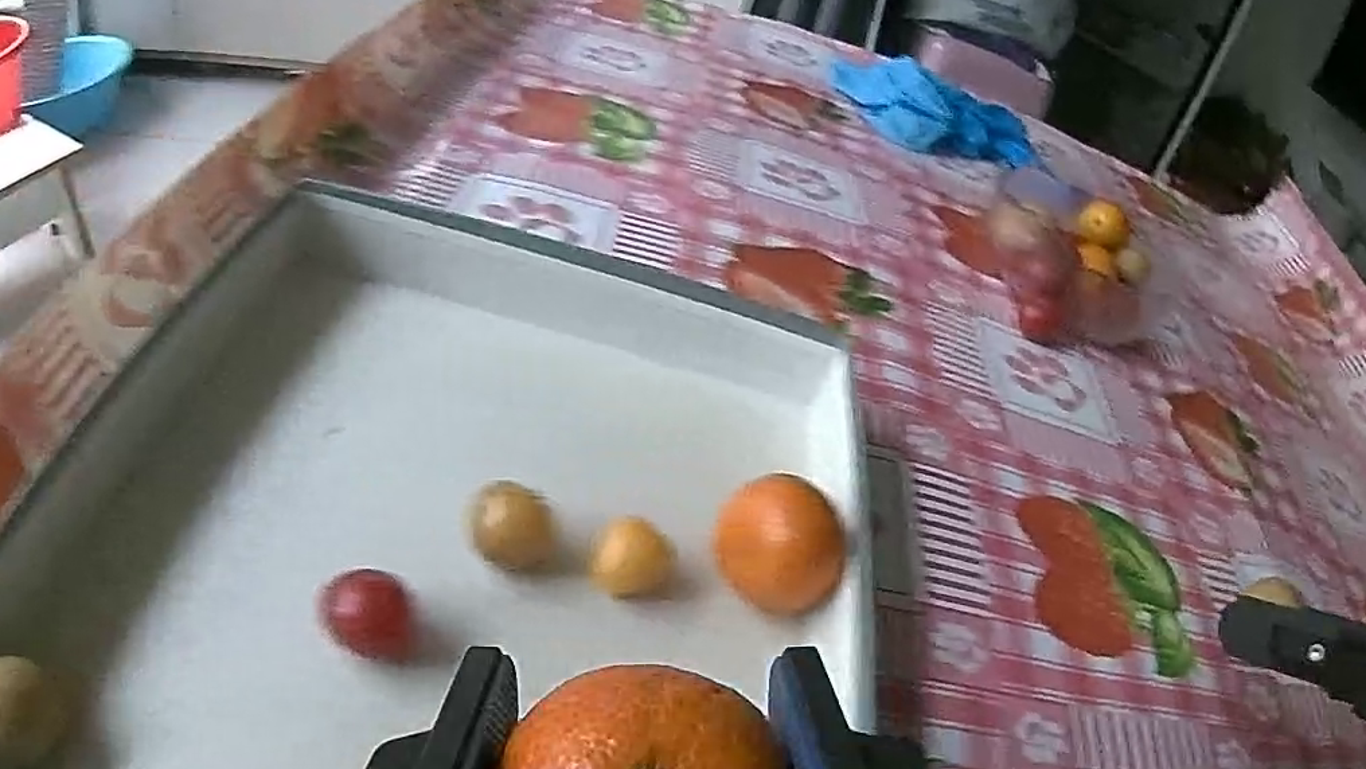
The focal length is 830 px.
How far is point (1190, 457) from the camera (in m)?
0.359
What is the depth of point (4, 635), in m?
0.155
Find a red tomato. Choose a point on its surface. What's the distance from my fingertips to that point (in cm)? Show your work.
Where the fingertips would meet: at (642, 673), depth: about 13.1 cm
Red tomato: at (369, 620), depth: about 18.3 cm
Forward = object depth - fingertip depth = 18.3 - 13.1 = 5.2 cm
Right of the fingertips: about -6.4 cm
Down from the fingertips: about 0.3 cm
Straight-line distance = sqrt(forward^2 + right^2 + down^2) = sqrt(5.2^2 + (-6.4)^2 + 0.3^2) = 8.3 cm
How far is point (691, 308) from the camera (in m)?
0.288
